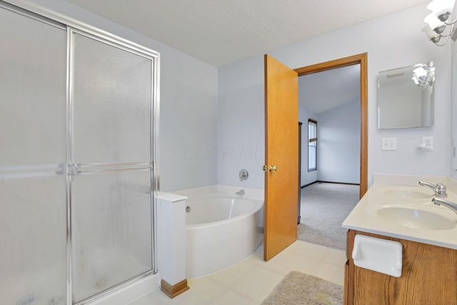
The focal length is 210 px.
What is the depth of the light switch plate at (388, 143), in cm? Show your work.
Edges: (381, 144), (397, 144)
Physical size ≈ 14.7 cm
Size in the image = 397 - 381 = 16 px
Depth = focal length · physical size / size in the image = 210 · 14.7 / 16 = 192.9 cm
